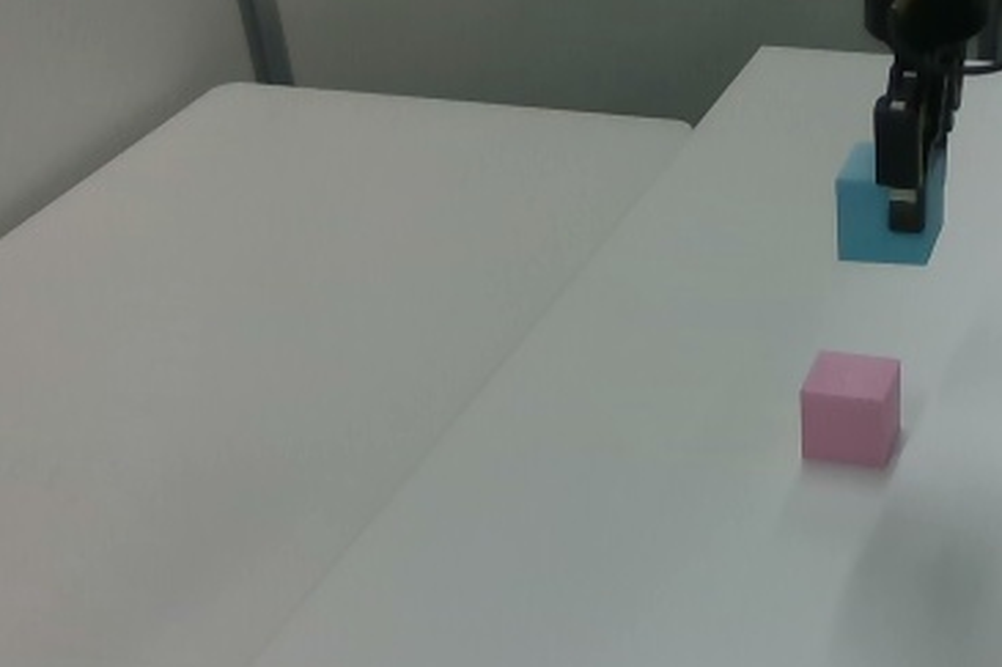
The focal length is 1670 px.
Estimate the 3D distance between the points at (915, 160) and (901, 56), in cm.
6.2
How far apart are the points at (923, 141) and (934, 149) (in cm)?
7.2
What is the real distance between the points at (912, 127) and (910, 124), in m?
0.002
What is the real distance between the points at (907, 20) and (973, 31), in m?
0.043
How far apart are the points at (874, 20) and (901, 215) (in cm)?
12.5
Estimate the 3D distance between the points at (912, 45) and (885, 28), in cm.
2.0
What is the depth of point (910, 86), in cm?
100.6
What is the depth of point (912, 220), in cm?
106.5
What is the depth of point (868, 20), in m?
1.012
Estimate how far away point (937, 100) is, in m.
1.027
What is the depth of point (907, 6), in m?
0.984
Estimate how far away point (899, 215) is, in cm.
106.8
